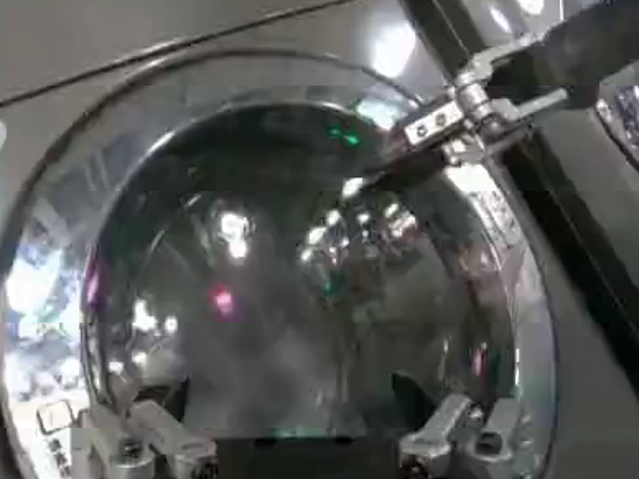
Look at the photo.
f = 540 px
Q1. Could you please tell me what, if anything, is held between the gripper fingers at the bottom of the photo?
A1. Nothing appears to be held between those fingers.

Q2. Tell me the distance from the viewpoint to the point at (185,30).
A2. About 53.9 cm.

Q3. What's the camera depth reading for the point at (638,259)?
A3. About 68.3 cm.

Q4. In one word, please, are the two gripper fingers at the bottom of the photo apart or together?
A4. Apart

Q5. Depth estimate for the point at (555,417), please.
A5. About 54.4 cm.

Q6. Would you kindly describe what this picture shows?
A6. A large, round, dark glossy surface with a shiny rim reflects bright lights, with metal gripper parts at the bottom and another mechanical arm at the upper right.

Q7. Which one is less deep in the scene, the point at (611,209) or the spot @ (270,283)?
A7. The spot @ (270,283).

